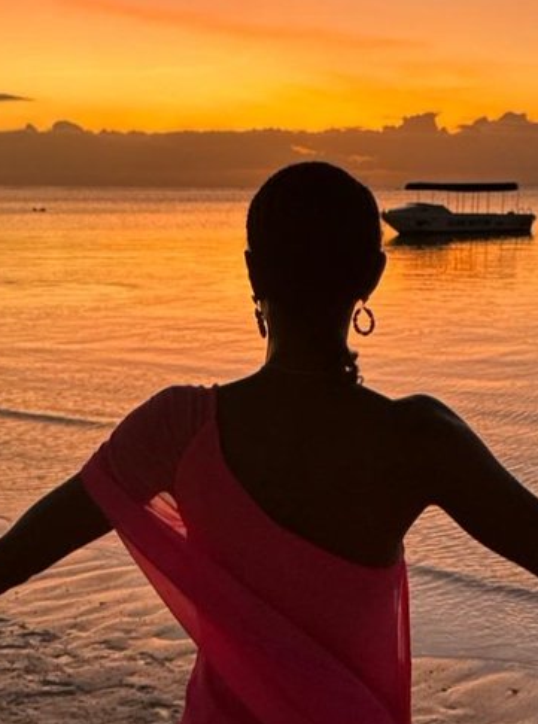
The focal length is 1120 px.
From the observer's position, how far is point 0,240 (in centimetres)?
7105

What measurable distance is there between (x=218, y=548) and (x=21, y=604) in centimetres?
640

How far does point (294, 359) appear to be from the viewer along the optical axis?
7.04ft

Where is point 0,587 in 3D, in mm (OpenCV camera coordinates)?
(-535, 452, 2232)

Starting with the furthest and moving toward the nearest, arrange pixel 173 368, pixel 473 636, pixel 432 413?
pixel 173 368 > pixel 473 636 > pixel 432 413

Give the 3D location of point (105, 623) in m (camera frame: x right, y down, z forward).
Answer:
(-1.14, 1.82, 7.73)

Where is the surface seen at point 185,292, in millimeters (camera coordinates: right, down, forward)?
(-2684, -2189, 37078)

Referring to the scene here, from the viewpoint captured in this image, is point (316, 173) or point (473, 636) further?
point (473, 636)

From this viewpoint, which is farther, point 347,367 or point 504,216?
point 504,216

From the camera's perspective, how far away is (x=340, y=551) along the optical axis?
210 cm

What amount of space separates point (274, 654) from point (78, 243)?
69.0 m

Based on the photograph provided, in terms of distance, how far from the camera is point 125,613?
7936mm

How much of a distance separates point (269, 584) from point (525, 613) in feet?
20.8

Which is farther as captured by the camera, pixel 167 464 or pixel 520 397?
pixel 520 397

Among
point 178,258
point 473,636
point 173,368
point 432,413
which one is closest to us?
point 432,413

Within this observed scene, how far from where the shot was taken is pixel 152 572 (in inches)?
88.7

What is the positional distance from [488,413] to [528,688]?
10.2 m

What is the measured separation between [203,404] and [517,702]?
4.94 meters

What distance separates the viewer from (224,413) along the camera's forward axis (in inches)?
84.6

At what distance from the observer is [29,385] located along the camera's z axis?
1890 cm

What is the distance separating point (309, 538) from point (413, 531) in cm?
833

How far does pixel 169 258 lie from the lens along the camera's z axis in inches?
2167

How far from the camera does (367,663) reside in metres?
2.17
